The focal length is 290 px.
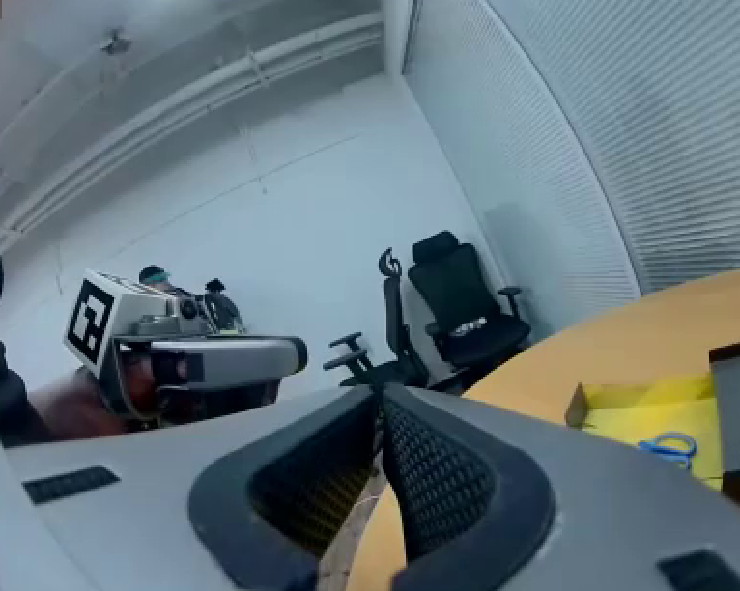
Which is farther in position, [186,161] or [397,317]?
[186,161]

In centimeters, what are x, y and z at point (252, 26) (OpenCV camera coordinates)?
(-101.9, -219.2, 170.7)

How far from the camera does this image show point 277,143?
2.102 meters

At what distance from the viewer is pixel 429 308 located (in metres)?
2.083

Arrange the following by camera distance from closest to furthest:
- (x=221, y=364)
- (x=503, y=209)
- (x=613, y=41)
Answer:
1. (x=221, y=364)
2. (x=613, y=41)
3. (x=503, y=209)

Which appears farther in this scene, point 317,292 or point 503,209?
point 317,292

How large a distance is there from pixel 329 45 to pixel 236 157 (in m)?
1.164

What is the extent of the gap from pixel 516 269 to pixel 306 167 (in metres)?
1.707

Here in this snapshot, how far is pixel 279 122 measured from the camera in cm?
208.6

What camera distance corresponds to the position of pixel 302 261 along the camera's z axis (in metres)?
2.176

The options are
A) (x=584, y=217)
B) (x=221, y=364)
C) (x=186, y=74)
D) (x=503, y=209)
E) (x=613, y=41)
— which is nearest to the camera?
(x=221, y=364)

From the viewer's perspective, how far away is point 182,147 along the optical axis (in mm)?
2121

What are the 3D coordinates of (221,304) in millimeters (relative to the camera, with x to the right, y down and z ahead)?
(-1008, 81, 1884)

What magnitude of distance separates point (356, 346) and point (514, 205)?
55.01 inches

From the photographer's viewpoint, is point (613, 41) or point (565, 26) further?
point (565, 26)

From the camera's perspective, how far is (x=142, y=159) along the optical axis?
213.8cm

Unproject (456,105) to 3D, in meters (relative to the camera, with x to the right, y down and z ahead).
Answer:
(0.497, -1.064, 1.388)

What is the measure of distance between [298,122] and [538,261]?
204.9cm

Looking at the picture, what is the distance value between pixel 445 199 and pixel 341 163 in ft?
2.829

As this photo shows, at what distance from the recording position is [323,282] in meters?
2.183

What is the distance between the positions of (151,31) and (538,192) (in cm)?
293.8

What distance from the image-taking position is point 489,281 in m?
2.045

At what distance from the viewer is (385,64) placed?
76.41 inches
